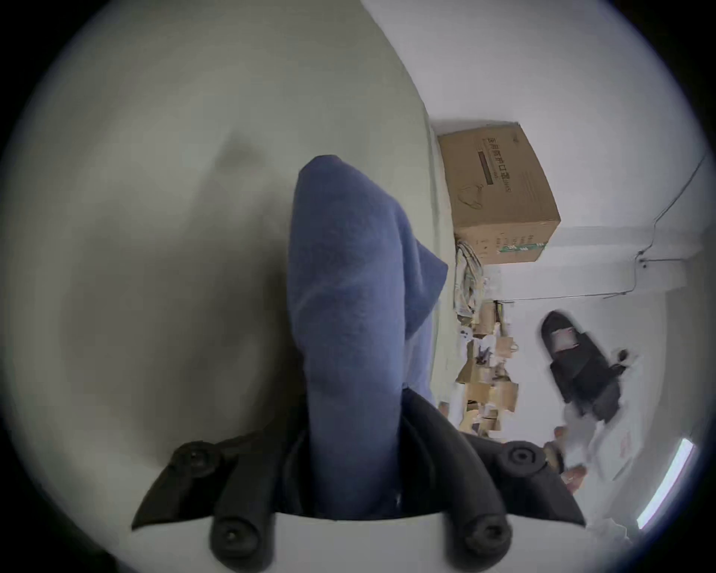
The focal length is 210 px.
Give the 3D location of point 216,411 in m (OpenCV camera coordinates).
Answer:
(-0.059, 0.051, 0.065)

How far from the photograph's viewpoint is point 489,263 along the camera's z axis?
3.632ft

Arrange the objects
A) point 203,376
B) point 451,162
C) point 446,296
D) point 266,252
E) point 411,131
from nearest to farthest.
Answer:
point 203,376 → point 266,252 → point 411,131 → point 446,296 → point 451,162

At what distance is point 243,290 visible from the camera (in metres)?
0.082

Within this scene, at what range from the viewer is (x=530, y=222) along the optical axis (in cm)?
63.8

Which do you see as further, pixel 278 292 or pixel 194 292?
pixel 278 292

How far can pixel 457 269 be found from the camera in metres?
0.719

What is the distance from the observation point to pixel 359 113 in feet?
0.578

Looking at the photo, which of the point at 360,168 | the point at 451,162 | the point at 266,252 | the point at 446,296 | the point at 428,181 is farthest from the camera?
the point at 451,162

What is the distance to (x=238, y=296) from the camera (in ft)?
0.263

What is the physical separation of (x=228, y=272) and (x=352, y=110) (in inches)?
7.80

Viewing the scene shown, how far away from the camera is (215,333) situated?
7.0 cm

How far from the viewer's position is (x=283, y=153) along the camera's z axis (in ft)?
0.323

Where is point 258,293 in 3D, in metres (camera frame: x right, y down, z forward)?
(-0.045, 0.003, 0.089)

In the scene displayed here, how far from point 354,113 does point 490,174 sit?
0.905 metres

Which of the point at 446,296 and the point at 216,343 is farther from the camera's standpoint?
the point at 446,296

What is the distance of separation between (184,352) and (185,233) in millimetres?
44

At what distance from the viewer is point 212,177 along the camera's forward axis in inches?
2.61

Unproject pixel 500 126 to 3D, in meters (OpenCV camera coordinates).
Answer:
(0.753, -0.853, 0.734)

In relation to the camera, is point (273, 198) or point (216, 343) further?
point (273, 198)

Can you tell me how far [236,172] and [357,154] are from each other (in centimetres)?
12.6

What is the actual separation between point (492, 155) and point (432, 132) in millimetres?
316

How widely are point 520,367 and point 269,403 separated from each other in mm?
3509
